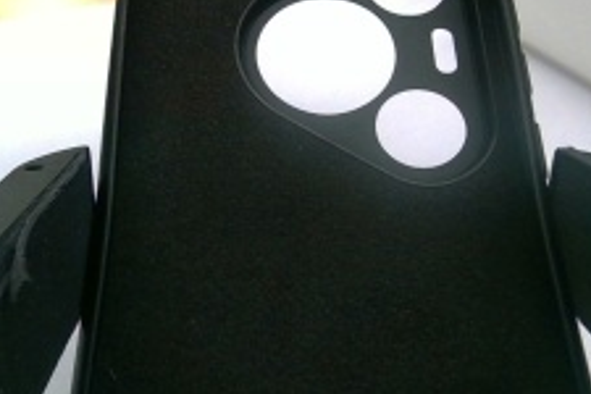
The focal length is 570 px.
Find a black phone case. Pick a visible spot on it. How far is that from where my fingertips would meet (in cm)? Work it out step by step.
Where the fingertips would meet: pixel (310, 183), depth ≈ 11.2 cm
Black phone case: pixel (332, 345), depth ≈ 8.2 cm
Ahead = object depth - fingertip depth = 8.2 - 11.2 = -3.0 cm
Right of the fingertips ≈ 0.0 cm
Down from the fingertips ≈ 2.3 cm
Total distance = √(ahead² + right² + down²) = √((-3.0)² + 0.0² + 2.3²) = 3.8 cm
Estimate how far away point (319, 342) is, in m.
0.082
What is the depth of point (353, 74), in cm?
29.5
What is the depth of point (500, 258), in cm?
8.7
